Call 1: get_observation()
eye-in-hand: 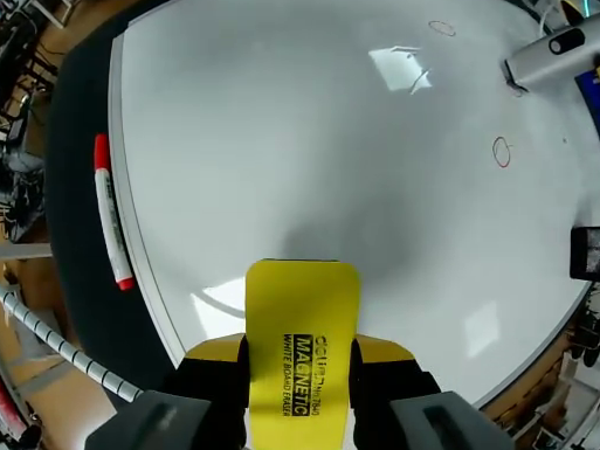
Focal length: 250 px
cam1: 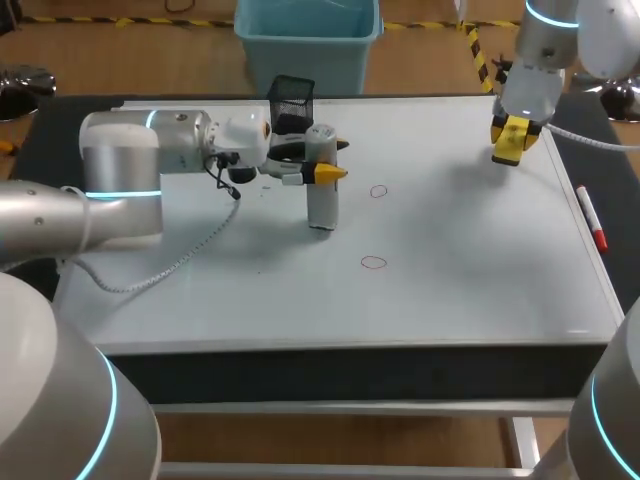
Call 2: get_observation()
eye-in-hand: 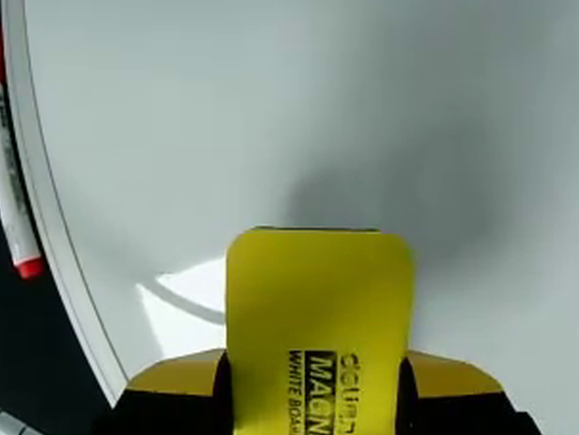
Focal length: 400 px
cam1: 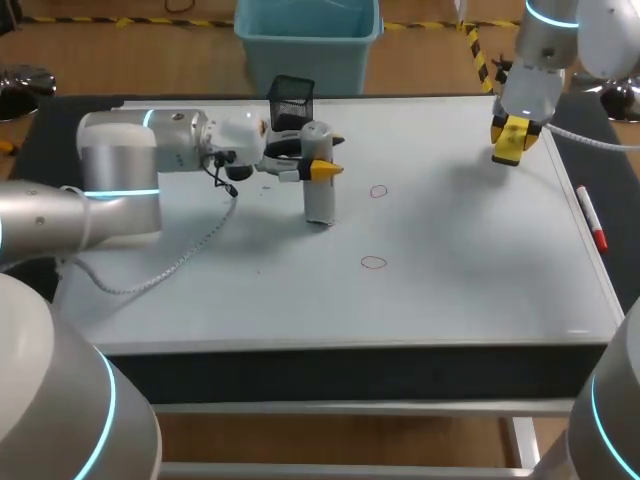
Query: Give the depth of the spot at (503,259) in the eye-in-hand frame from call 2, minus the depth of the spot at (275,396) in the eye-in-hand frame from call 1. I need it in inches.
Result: 3 inches
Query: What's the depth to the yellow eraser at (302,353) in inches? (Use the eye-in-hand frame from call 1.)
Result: 4 inches
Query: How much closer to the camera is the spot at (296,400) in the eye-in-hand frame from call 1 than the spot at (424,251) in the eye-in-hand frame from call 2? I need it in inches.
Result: 3 inches
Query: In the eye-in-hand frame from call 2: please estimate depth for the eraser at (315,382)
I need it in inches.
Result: 4 inches
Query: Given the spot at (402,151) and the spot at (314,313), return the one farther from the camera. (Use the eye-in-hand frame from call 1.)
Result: The spot at (402,151)
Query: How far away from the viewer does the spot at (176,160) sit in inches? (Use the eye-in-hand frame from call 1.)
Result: 7 inches
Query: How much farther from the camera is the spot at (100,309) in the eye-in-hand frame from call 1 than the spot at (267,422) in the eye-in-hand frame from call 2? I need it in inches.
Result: 3 inches
